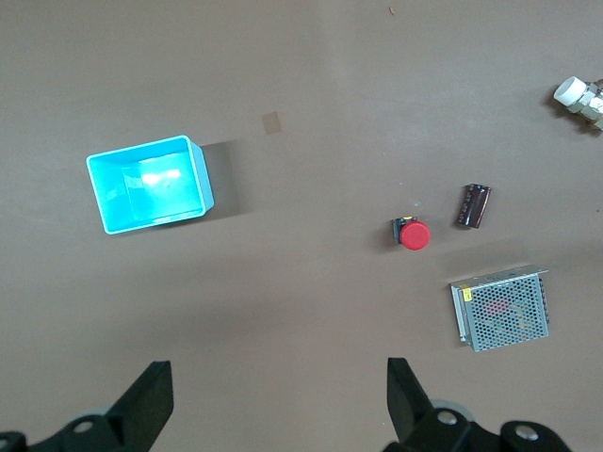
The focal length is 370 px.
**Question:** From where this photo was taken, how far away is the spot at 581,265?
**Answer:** The spot at 581,265 sits about 55.4 centimeters away.

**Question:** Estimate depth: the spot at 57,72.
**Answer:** Approximately 54.2 centimeters.

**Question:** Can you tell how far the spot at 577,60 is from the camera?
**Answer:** I'd estimate 51.6 centimeters.

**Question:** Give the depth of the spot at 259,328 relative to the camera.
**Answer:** About 58.3 centimeters from the camera.

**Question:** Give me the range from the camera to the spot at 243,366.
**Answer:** The depth is 59.3 centimeters.

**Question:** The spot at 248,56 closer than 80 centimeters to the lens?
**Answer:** yes

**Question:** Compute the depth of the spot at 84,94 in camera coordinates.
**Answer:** 54.4 centimeters, roughly.

